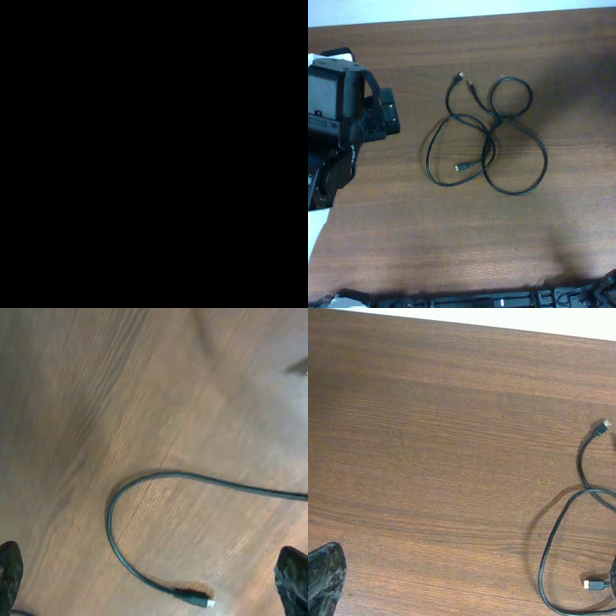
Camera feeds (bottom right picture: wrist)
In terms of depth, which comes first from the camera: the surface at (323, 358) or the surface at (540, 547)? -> The surface at (540, 547).
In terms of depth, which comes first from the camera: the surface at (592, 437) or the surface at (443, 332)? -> The surface at (592, 437).
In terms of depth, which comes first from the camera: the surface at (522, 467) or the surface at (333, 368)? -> The surface at (522, 467).
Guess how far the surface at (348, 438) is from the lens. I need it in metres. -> 0.493 metres.
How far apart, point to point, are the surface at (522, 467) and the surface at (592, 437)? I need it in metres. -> 0.134 metres.
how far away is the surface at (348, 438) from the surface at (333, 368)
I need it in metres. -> 0.154 metres.
